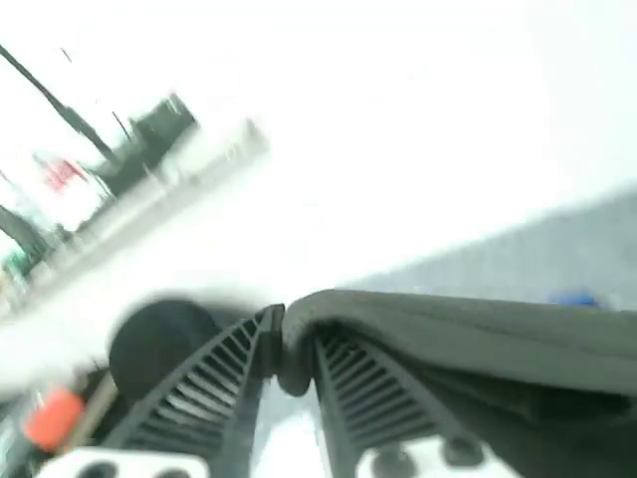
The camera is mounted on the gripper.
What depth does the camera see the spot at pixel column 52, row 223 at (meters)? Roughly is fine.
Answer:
The spot at pixel column 52, row 223 sits about 0.90 meters away.
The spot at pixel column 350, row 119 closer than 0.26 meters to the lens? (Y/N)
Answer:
N
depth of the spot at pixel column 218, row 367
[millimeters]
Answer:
Roughly 101 millimeters.
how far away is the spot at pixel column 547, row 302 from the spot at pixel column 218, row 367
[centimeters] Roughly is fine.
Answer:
I get 41 centimeters.
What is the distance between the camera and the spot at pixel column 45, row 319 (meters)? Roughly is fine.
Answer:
It's about 0.99 meters away.
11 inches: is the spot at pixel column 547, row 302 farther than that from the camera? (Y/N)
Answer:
Y
